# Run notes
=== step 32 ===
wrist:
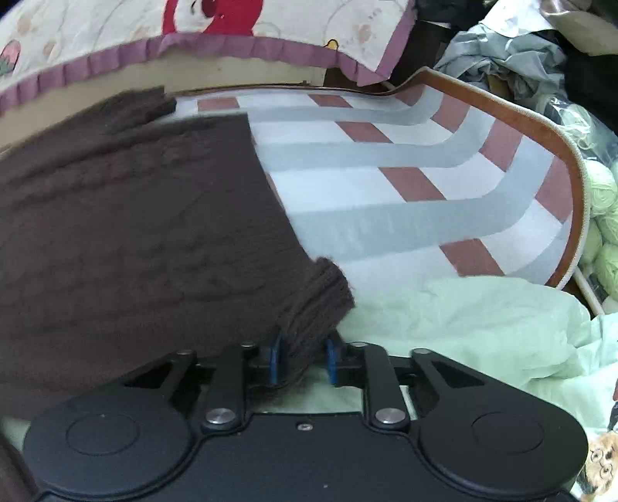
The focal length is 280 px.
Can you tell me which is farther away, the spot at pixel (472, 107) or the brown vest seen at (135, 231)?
The spot at pixel (472, 107).
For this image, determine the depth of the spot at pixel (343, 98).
Roughly 18.8 inches.
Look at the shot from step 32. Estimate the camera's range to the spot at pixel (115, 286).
Roughly 7.0 inches.
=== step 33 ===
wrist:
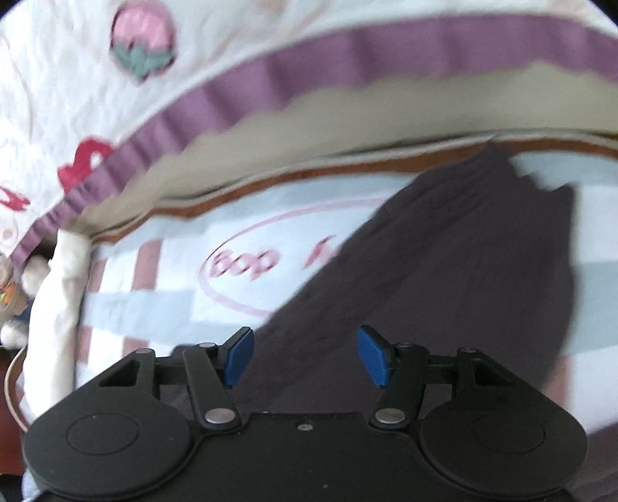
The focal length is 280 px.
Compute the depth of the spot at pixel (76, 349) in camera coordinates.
Roughly 13.2 inches.
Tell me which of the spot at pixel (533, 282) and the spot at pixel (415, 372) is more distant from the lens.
The spot at pixel (533, 282).
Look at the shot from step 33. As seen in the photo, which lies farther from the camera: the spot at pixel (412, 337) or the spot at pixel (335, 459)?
The spot at pixel (412, 337).
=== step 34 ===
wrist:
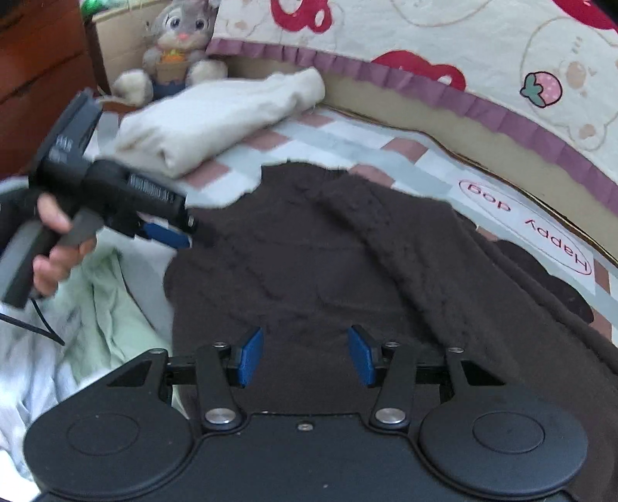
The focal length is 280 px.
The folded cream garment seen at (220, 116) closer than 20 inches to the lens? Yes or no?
Yes.
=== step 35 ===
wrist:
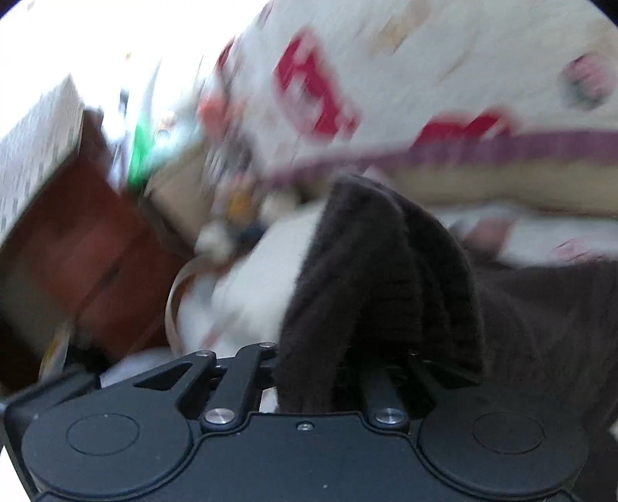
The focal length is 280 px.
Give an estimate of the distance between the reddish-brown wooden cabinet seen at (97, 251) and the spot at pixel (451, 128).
Roughly 32.0 inches.
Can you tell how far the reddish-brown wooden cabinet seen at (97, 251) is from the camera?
Roughly 23.0 inches.
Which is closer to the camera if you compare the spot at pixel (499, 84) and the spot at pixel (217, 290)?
The spot at pixel (499, 84).
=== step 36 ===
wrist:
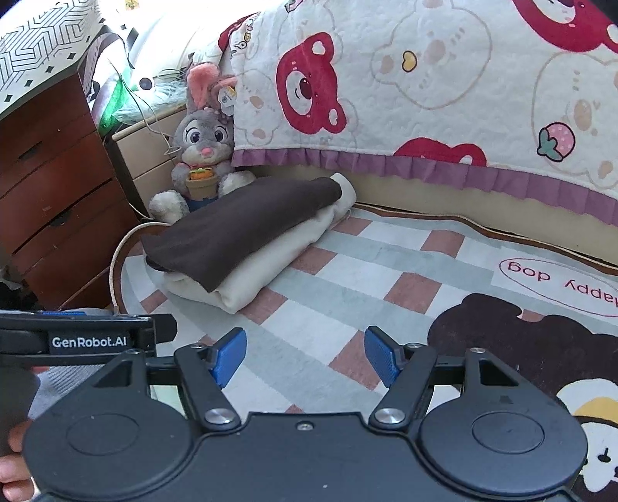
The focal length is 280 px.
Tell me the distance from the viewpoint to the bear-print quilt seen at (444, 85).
Roughly 14.7 inches.
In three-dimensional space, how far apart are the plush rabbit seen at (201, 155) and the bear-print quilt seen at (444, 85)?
Roughly 26.1 inches.
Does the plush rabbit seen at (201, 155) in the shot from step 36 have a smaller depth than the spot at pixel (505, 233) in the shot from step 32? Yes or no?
No.
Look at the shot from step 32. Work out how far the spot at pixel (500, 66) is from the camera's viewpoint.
Roughly 10.9 inches.
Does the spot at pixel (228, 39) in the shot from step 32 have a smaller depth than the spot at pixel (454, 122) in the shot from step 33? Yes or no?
No.
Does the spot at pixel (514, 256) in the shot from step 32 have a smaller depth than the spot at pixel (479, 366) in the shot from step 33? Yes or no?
No.
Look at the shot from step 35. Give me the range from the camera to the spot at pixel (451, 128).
Roughly 14.2 inches.
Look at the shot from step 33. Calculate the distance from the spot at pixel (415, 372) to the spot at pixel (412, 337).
Roughly 3.4 inches.
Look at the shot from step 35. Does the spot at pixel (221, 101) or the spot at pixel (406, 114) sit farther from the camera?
The spot at pixel (221, 101).
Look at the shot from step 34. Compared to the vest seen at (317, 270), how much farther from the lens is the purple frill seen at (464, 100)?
Roughly 3.9 inches.
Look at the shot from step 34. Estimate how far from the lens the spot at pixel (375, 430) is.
Roughly 2.0 inches.
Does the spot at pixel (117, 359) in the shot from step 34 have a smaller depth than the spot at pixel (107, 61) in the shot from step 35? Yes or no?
Yes.
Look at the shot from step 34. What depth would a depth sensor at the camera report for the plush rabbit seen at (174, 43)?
Roughly 21.3 inches.
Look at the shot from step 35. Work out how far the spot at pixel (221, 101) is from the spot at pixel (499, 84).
Roughly 27.2 inches.
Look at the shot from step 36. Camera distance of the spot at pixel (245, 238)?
Roughly 17.3 inches.
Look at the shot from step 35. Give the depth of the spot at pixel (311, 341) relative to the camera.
Roughly 3.1 inches.
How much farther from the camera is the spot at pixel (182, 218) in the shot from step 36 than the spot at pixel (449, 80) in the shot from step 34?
7.9 inches.
